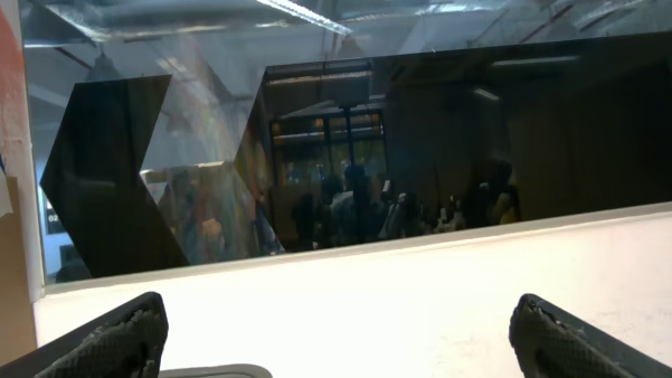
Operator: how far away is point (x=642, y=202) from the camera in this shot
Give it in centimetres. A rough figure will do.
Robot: 89 cm.
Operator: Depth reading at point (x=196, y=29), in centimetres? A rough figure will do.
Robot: 80 cm.
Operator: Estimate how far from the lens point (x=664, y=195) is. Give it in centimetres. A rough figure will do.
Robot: 89 cm.
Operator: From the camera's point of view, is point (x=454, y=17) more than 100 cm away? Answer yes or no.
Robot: No.
